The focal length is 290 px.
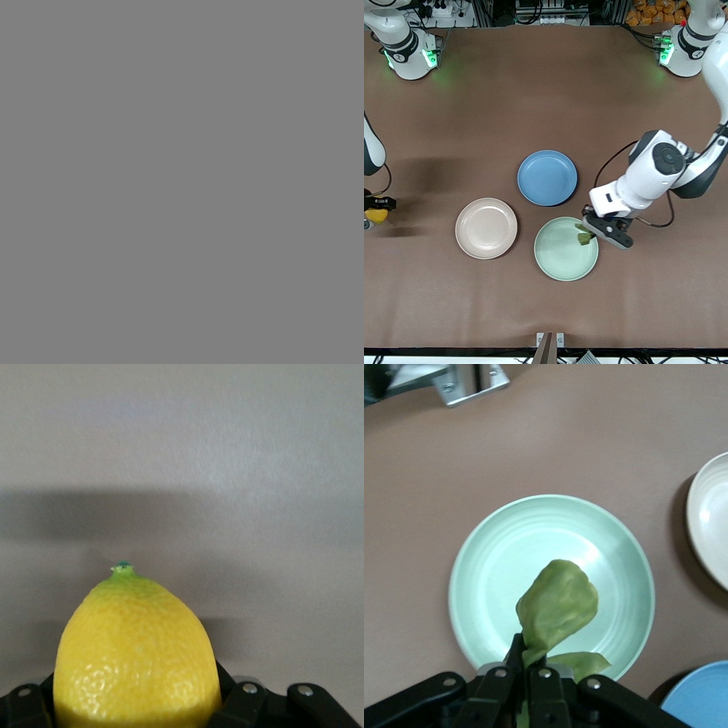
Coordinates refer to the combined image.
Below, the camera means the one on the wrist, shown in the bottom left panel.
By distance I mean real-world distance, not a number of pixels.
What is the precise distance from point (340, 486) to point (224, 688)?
0.394 feet

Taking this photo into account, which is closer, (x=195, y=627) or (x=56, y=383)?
(x=195, y=627)

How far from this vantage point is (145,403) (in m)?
0.148

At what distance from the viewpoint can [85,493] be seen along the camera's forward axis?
15.4cm

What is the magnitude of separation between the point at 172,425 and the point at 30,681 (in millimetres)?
172

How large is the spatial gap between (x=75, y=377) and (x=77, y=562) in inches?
3.77

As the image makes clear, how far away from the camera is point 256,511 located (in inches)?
6.33

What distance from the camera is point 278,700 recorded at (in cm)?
10.4

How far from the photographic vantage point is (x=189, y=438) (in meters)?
0.152

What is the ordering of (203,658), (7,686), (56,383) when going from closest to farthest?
(203,658) → (56,383) → (7,686)

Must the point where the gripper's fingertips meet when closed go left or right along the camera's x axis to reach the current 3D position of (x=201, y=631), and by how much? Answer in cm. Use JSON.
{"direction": "right", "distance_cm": 2.9}

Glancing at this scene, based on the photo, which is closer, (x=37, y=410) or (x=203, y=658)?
(x=203, y=658)

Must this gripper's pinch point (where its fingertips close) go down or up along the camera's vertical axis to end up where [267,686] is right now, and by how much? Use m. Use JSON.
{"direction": "down", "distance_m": 0.026}

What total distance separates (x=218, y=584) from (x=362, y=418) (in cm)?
11.3

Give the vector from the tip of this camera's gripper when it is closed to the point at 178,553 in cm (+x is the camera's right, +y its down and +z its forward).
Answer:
(1.9, -5.6, 0.1)

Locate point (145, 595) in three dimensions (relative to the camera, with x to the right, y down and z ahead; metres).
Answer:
(-0.013, 0.018, 0.106)

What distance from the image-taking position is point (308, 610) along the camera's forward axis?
173mm

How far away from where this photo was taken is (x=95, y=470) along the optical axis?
152mm

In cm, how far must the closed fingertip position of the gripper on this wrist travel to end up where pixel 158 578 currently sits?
4.3

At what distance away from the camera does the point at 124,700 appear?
0.083 metres

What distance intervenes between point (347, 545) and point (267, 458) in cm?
6.6

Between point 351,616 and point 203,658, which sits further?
point 351,616

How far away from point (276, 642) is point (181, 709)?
106 millimetres

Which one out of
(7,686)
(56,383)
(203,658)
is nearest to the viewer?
(203,658)

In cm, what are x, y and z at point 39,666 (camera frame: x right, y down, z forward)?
(-8.7, 7.3, 17.2)

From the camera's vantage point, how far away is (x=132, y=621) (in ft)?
0.311

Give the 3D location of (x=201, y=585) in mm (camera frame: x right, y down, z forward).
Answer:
(11, 23, 167)
